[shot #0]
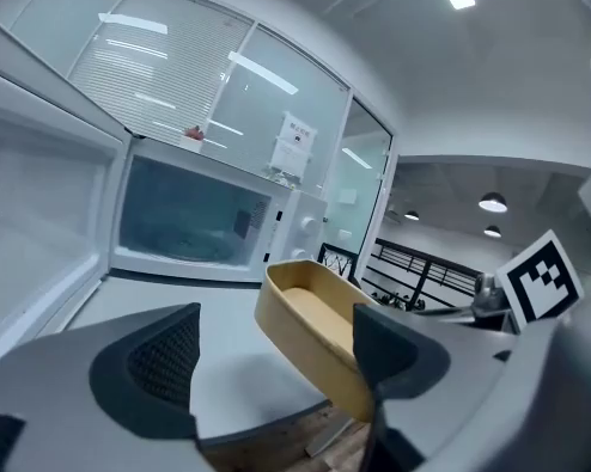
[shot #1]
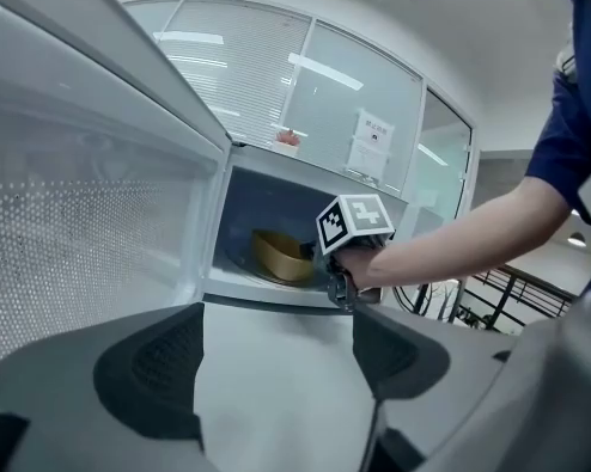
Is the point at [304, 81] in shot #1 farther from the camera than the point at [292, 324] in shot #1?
yes

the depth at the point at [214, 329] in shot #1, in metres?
0.228

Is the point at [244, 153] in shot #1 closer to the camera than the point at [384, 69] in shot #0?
yes

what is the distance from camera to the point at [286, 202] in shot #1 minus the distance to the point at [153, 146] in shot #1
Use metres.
0.463

